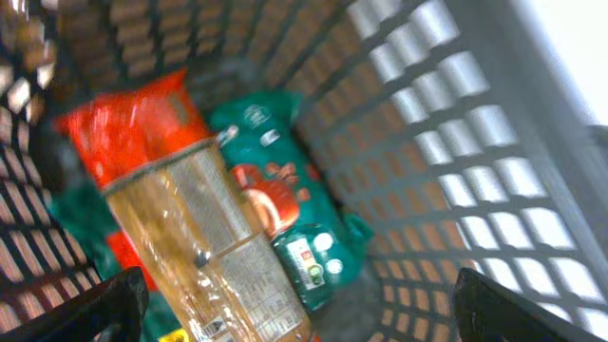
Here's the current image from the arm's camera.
- how far forward along the tool axis is the mint-green plastic packet at pixel [319, 247] relative to the finger tips
Reply in plain English.
- Approx. 144mm.
- Does the mint-green plastic packet at pixel [319, 247] appear on the left or right relative to the tool tip? Reply in plain English.
- Right!
